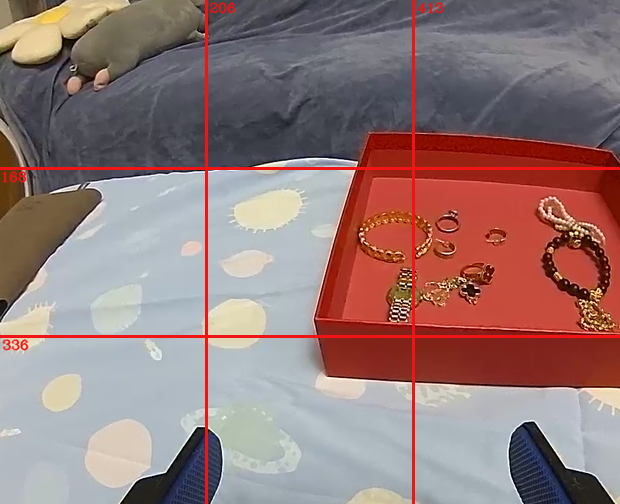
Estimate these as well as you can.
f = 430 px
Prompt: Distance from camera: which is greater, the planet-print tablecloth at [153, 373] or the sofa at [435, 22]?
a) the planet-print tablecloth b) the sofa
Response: b

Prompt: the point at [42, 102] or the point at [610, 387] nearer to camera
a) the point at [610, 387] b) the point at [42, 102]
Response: a

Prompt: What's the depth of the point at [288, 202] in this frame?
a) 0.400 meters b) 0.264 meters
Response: a

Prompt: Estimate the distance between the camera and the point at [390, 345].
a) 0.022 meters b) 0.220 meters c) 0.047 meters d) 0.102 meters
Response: b

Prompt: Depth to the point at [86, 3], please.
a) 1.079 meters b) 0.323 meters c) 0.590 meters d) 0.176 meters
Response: a

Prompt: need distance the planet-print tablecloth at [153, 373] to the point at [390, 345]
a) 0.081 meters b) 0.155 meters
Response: b

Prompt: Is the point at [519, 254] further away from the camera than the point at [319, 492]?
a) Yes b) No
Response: a

